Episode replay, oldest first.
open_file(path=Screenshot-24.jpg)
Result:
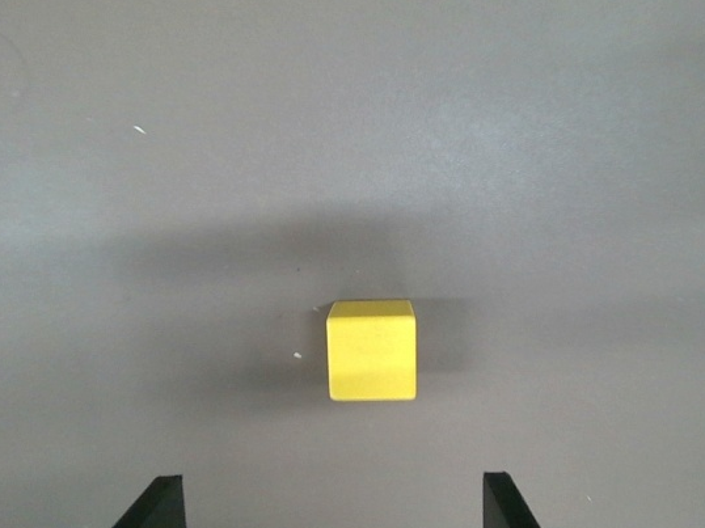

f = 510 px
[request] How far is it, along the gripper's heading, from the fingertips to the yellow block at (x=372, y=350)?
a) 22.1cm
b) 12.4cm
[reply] b) 12.4cm
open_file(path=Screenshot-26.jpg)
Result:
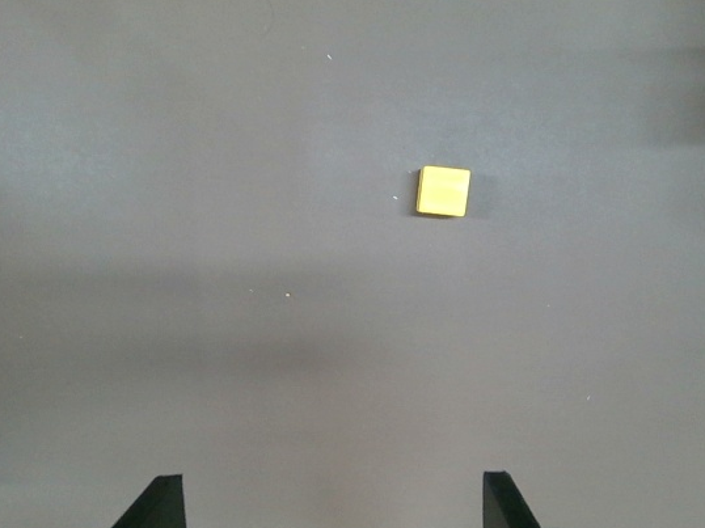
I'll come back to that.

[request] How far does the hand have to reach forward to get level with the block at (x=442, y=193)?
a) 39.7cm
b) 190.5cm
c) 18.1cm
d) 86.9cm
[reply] a) 39.7cm
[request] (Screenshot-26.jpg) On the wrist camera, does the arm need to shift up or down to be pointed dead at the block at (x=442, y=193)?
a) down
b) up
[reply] b) up
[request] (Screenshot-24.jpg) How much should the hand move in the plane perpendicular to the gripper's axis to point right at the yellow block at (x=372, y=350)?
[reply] right: 1.5cm, up: 1.6cm
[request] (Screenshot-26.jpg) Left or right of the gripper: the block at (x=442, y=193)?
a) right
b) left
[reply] a) right
